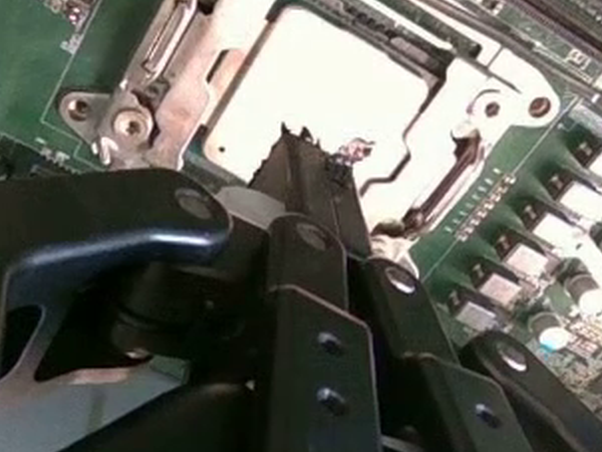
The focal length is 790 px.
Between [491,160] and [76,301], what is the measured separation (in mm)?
125

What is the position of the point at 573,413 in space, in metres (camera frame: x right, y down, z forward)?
(0.038, 0.026, 0.112)

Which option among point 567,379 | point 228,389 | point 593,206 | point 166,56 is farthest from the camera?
point 567,379

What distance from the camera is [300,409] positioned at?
0.263ft

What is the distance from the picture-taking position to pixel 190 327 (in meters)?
0.11

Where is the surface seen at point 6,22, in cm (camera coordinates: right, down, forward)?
(-6.7, -4.6, 17.5)

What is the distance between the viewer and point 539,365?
0.12 metres

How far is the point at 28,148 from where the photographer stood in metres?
0.19

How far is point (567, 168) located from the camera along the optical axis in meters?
0.20

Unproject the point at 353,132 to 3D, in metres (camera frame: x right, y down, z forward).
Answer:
(0.012, -0.022, 0.184)

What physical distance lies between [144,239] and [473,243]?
129mm

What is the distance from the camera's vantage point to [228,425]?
8.2cm

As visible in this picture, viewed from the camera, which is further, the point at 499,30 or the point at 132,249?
the point at 499,30

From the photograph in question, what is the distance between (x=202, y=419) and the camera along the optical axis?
0.266 feet

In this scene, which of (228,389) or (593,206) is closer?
(228,389)

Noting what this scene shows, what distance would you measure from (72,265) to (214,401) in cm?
2.4

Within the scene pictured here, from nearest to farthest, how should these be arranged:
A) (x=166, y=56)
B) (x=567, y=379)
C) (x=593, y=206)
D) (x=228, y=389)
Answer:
1. (x=228, y=389)
2. (x=166, y=56)
3. (x=593, y=206)
4. (x=567, y=379)

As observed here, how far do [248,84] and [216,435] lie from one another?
11.0 cm

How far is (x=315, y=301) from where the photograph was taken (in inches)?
3.99

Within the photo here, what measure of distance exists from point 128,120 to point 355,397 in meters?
0.11

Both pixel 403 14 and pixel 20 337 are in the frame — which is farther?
pixel 403 14

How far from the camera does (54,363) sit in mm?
100
